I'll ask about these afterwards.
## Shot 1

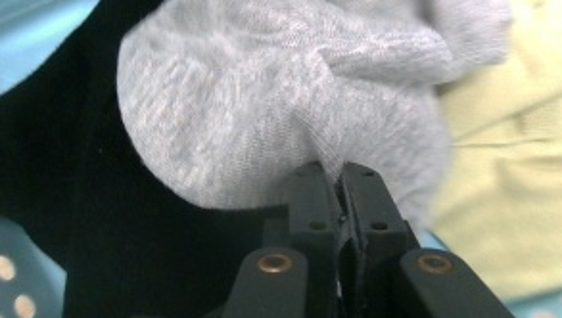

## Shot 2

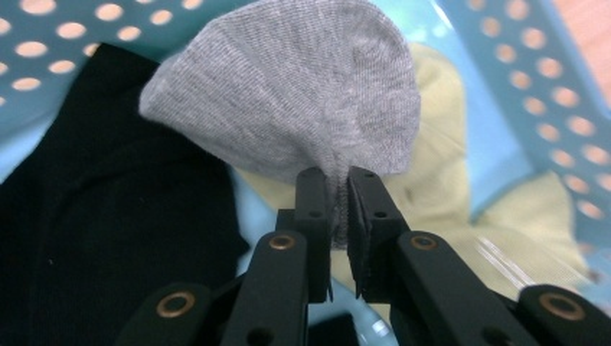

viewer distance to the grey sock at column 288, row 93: 100 mm
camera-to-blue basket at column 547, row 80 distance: 143 mm
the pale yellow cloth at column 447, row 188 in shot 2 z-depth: 164 mm
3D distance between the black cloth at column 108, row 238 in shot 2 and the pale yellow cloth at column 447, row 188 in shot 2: 164 mm
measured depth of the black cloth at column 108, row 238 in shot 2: 135 mm
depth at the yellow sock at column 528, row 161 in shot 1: 171 mm
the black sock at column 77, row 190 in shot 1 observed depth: 150 mm
